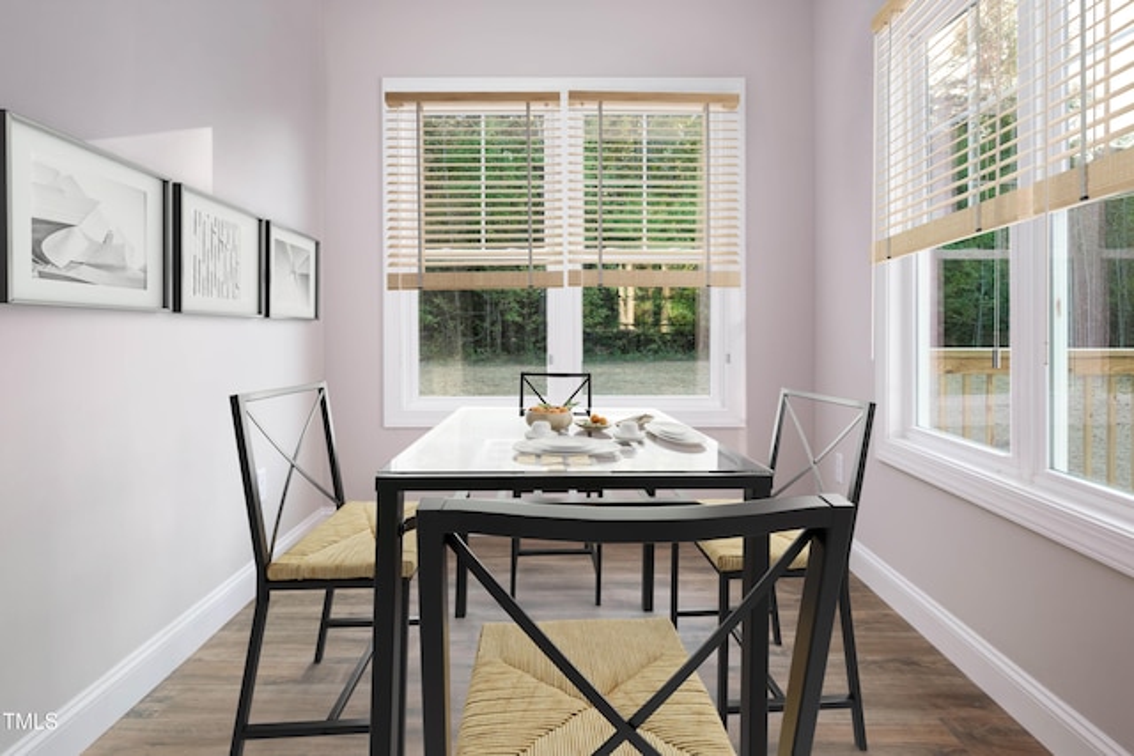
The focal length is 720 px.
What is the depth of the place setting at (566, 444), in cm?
181.0
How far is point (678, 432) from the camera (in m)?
2.04
